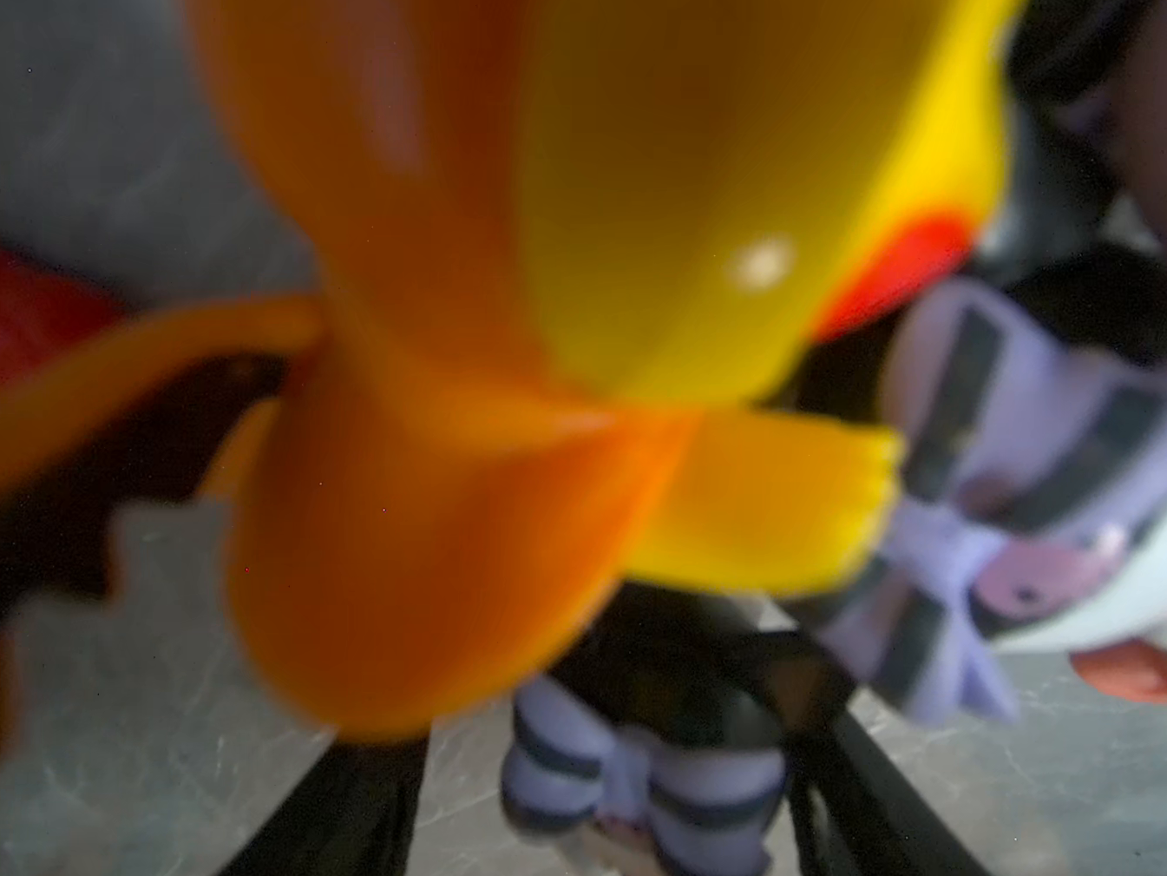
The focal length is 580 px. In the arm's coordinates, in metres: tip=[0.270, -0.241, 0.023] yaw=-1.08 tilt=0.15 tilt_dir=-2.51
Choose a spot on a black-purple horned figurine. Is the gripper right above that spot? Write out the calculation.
Black-purple horned figurine: at (639, 785)
Going straight down, the gripper lands at: (607, 640)
Offset right in the image ≈ 0.003 m
Offset up in the image ≈ 0.023 m, ignoring height (the point only appears below the landing spot because of the viewpoint)
Image right, in the arm's axes = (cos(yaw), sin(yaw)) = (cos(-1.08), sin(-1.08)) = (0.471, -0.882)
Image up, in the arm's axes = (-sin(yaw), cos(yaw)) = (0.882, 0.471)
Move = offset right * image right + offset up * image up = 0.003 * (0.471, -0.882) + 0.023 * (0.882, 0.471) = (0.022, 0.008) m
Target = tip + move = (0.270, -0.241) + (0.022, 0.008) = (0.292, -0.233) m
Length of the move = sqrt(0.022^2 + 0.008^2) = 0.023 m
Lined up (within 0.02 m)? 0.023 >= 0.02, so no
